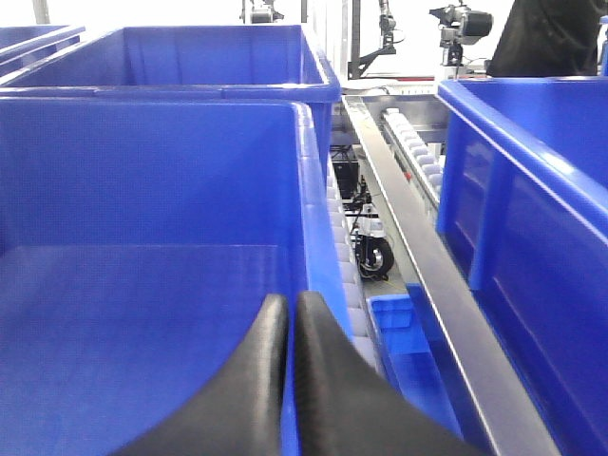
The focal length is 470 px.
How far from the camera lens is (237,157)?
45.9 centimetres

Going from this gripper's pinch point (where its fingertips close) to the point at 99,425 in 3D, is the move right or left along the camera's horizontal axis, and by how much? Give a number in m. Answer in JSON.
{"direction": "left", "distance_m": 0.128}

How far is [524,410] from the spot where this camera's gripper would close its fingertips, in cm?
23.0

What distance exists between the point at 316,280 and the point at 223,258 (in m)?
0.289

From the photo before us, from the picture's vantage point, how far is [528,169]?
305 millimetres

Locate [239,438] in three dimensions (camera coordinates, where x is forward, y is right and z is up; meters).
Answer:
(0.060, -0.007, -0.030)

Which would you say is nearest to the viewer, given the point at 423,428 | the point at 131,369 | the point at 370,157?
the point at 423,428

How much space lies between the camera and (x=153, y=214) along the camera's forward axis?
48.6 cm

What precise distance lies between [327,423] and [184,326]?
1.163 feet

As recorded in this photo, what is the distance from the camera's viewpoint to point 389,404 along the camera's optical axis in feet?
0.230

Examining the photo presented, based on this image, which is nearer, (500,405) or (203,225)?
(500,405)

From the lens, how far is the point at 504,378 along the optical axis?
0.995 ft

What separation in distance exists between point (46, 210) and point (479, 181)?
424 mm

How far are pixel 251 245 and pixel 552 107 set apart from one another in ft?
1.130

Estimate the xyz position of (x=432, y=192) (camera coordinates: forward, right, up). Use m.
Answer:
(0.667, 0.199, 0.021)

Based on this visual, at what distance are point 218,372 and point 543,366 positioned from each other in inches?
13.04

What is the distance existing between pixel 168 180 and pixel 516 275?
1.068ft

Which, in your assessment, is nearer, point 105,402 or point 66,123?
point 105,402

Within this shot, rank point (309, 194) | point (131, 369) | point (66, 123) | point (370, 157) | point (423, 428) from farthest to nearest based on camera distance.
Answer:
point (370, 157), point (66, 123), point (131, 369), point (309, 194), point (423, 428)

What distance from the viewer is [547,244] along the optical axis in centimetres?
32.3

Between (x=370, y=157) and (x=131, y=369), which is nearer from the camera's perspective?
(x=131, y=369)

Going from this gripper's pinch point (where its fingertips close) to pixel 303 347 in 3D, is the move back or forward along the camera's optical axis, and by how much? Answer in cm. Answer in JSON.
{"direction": "back", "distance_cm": 2.6}

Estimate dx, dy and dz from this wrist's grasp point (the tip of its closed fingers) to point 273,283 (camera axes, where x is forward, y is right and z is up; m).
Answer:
(0.327, -0.019, -0.043)

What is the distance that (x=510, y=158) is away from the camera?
1.076ft

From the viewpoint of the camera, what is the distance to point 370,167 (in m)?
0.649

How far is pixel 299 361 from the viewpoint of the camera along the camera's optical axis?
98mm

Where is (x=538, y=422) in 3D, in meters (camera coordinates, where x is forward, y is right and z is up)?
(0.273, 0.143, -0.125)
